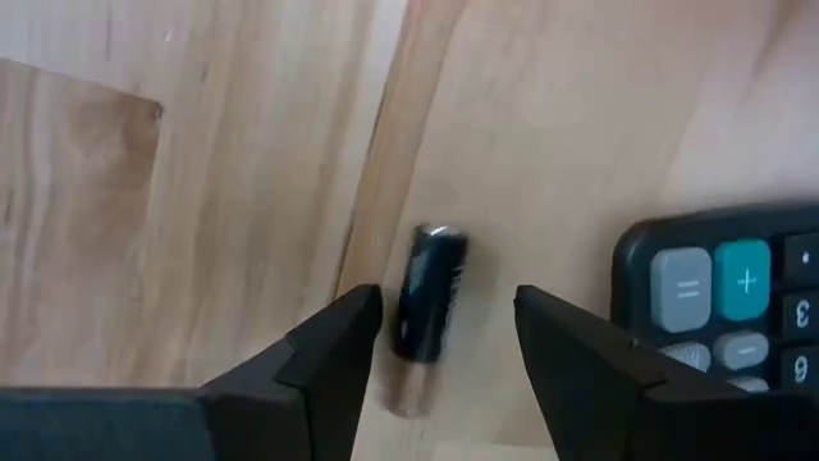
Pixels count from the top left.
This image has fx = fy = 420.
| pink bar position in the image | not found |
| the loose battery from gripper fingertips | 1.1 centimeters |
